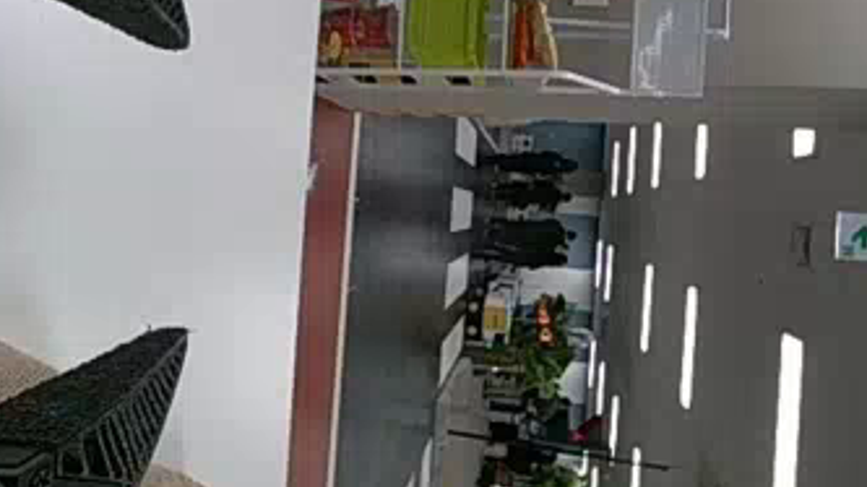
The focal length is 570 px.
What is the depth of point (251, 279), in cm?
47.1
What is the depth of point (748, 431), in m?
4.352
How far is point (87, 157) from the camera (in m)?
0.292
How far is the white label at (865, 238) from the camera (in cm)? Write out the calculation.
Actual span ≈ 22.2 cm
Edge pixels: (865, 214), (865, 261)
Apparent span = 261 - 214 = 47 px
Distance = focal length × actual span / apparent span = 570 × 22.2 / 47 = 269.2 cm
